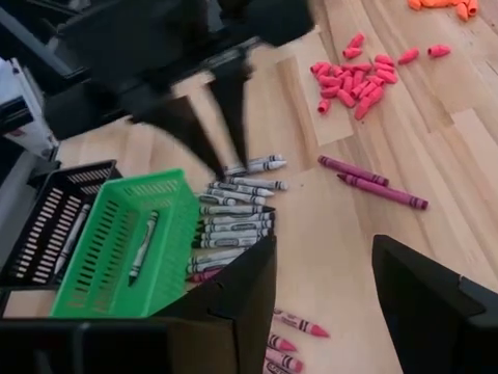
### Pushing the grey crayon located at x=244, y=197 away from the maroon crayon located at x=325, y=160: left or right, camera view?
left

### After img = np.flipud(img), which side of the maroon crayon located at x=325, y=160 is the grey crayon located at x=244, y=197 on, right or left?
left

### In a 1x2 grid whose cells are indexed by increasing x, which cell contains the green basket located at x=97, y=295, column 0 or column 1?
column 0

